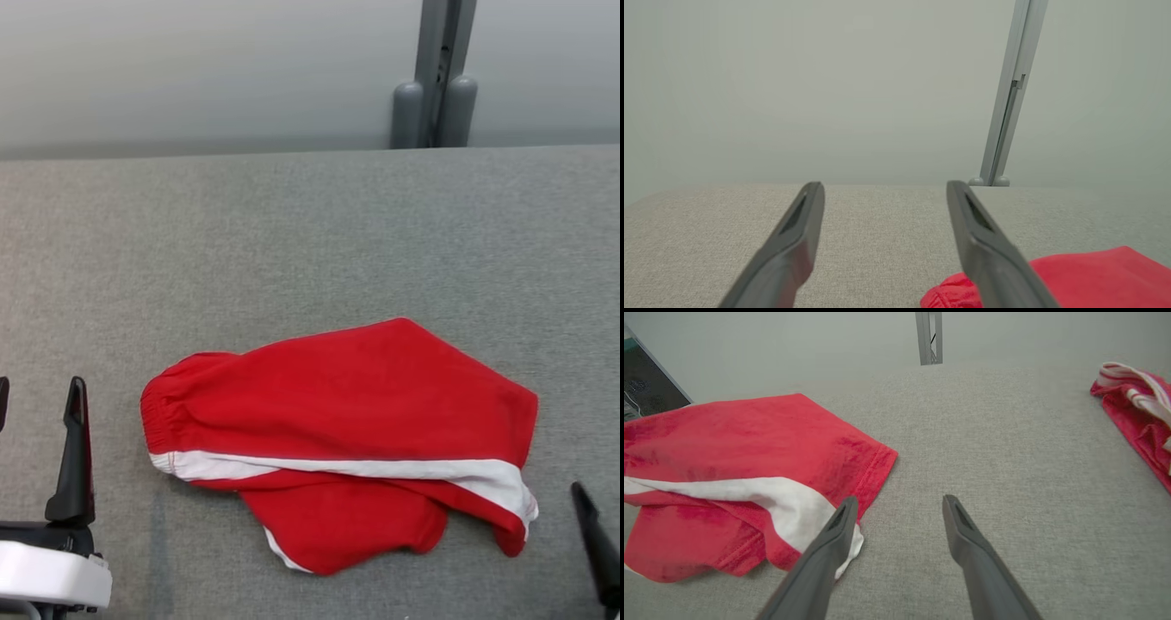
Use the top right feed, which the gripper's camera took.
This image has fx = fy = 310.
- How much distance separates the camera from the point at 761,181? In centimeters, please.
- The point at 761,181 sits about 75.6 cm away.
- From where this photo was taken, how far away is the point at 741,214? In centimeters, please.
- Somewhere near 38.3 cm.
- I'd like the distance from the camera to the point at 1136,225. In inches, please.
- Somewhere near 15.8 in.
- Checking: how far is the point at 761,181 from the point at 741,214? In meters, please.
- Roughly 0.399 m.
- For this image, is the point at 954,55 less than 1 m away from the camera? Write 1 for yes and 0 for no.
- 1
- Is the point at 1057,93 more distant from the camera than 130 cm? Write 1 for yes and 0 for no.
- 0
